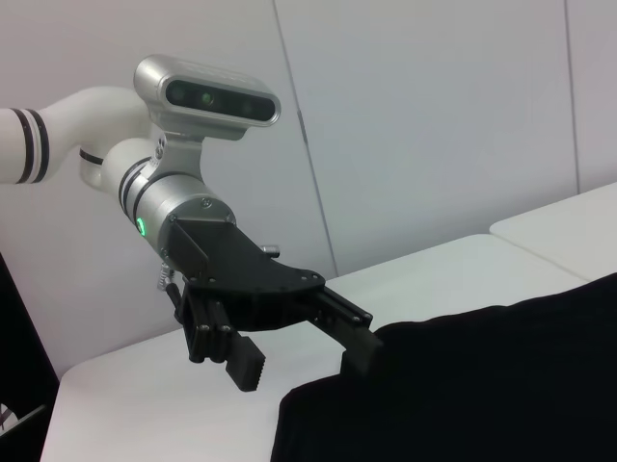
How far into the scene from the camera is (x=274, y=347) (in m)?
0.659

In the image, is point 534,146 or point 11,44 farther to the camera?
point 534,146

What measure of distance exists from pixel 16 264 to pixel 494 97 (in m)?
0.679

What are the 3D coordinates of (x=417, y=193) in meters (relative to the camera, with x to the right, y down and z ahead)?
(0.151, -0.056, 0.852)

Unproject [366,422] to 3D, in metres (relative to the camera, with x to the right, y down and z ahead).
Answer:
(0.044, 0.160, 0.495)

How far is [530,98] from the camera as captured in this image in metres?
0.833

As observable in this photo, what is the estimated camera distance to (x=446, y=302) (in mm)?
659

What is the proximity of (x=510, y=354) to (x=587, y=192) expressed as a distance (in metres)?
0.427

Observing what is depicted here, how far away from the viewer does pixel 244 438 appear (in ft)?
1.703

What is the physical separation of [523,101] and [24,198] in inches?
26.72

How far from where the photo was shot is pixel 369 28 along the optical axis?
76.2 centimetres

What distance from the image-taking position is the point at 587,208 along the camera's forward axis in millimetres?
808

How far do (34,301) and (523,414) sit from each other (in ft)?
2.048

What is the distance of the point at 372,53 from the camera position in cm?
77.3

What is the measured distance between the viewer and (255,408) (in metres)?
0.558

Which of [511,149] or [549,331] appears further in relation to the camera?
[511,149]

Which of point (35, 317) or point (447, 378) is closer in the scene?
point (447, 378)
